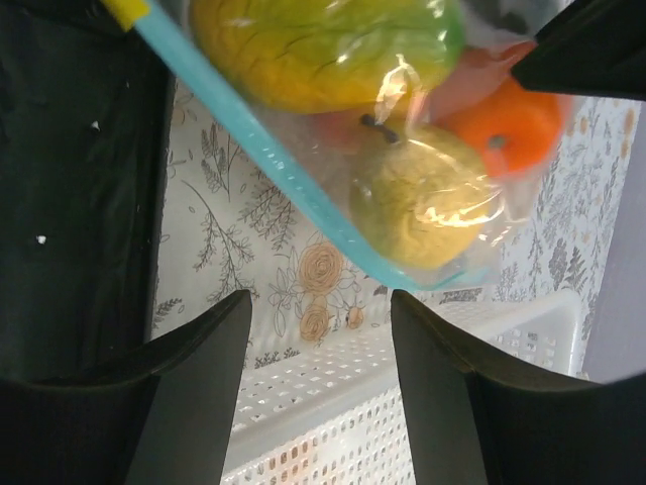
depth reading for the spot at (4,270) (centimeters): 18
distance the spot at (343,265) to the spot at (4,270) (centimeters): 20
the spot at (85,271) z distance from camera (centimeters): 20
